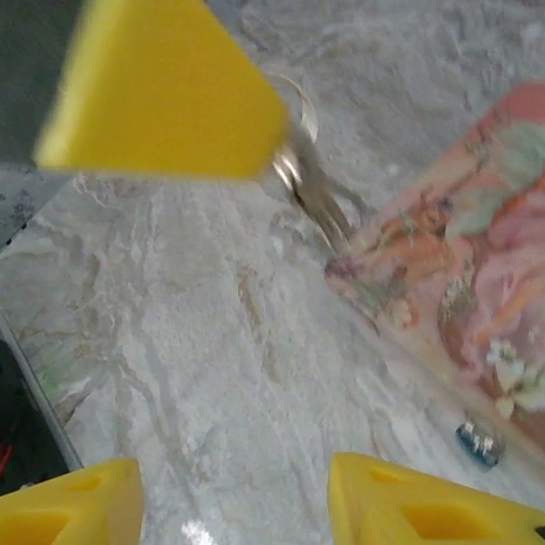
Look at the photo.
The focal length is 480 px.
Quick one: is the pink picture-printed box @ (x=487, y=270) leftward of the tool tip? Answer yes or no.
No.
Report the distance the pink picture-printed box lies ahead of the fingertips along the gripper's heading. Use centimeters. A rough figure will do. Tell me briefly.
About 16 centimetres, forward only.
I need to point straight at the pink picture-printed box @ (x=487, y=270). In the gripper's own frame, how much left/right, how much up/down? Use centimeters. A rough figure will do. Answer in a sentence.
It's 13 centimetres right and 2 centimetres down.
